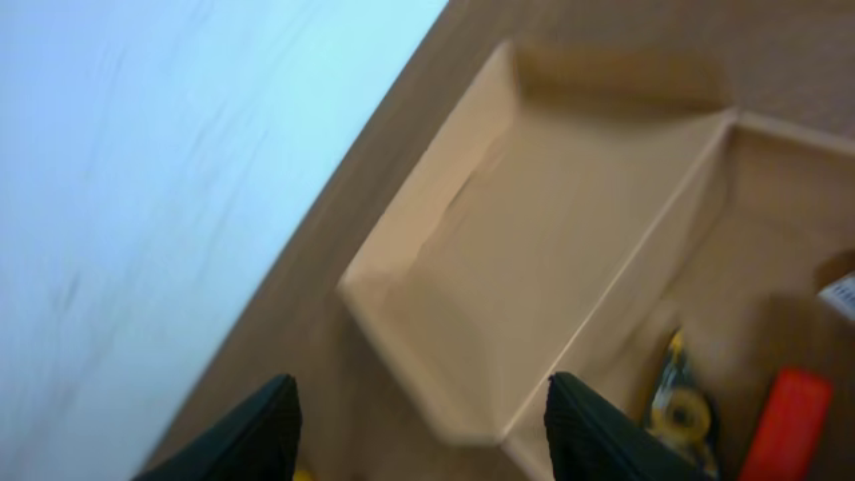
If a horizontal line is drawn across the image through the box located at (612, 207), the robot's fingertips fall below it.
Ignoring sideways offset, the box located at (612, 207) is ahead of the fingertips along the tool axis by 0.136 m.
